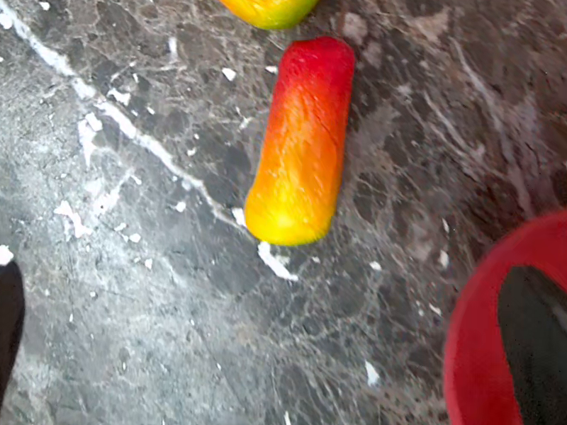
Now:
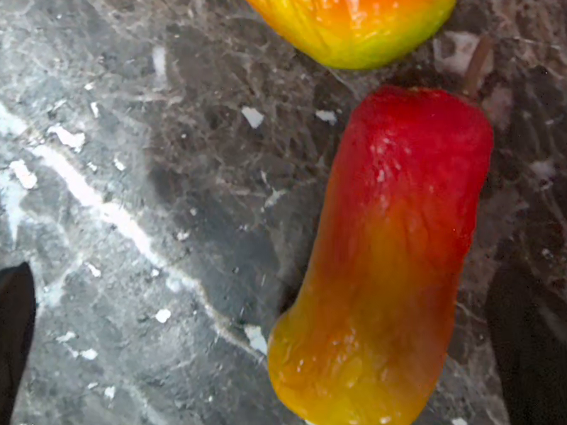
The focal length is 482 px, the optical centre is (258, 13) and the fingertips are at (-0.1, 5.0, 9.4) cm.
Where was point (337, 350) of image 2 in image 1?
[275, 179]
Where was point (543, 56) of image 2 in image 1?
[395, 22]
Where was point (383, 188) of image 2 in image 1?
[290, 82]
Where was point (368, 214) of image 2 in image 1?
[284, 99]
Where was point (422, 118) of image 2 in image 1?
[309, 44]
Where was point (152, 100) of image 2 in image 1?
[169, 69]
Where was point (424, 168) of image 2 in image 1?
[311, 68]
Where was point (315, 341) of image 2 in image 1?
[263, 177]
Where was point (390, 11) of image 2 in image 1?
out of view
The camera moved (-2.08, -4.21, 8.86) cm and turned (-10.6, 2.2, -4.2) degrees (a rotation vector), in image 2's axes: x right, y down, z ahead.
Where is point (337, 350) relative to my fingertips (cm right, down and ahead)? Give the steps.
Match in image 1: (275, 179)
Lens distortion: small
Corrected for the turn = (275, 179) rotated by (10.6, -2.2, 4.2) degrees = (248, 84)
Disparity in y = 84 - 350 = -266 px
Pixels from centre = 84 - 13 = 71 px
Depth = (focal length × move down - pixels from centre × move ahead) / disparity = (482 × (-4.21) - 71 × 8.86) / (-266) = (-2029.22 - 629.06) / (-266) = -2658.28 / (-266) = 10.0 cm
Right of the camera ≈ 1.6 cm
Down from the camera ≈ 6.6 cm
Offset = (right, down, depth) - fingertips = (1.6, 6.6, 10.0) - (-0.1, 5.0, 9.4) = (1.7, 1.6, 0.6) cm
Between the fingers? maybe
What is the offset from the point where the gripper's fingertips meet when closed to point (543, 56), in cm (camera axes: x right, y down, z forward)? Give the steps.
Match in image 1: (395, 22)
Lens distortion: small
Corrected for the turn = (395, 22) rotated by (10.6, -2.2, 4.2) degrees = (379, -58)
Disparity in x = 379 - 543 = -164 px
Pixels from centre = 379 - 258 = 121 px
Depth = (focal length × move right - pixels from centre × move ahead) / disparity = (482 × (-2.08) - 121 × 8.86) / (-164) = (-1002.56 - 1072.06) / (-164) = -2074.62 / (-164) = 12.7 cm
Right of the camera = (x - centre x) × depth / focal length = (543 - 258) × 12.7 / 482 = 7.5 cm
Down from the camera = (y - centre y) × depth / focal length = (56 - 13) × 12.7 / 482 = 1.1 cm
Offset = (right, down, depth) - fingertips = (7.5, 1.1, 12.7) - (-0.1, 5.0, 9.4) = (7.6, -3.9, 3.3) cm
Between the fingers? no
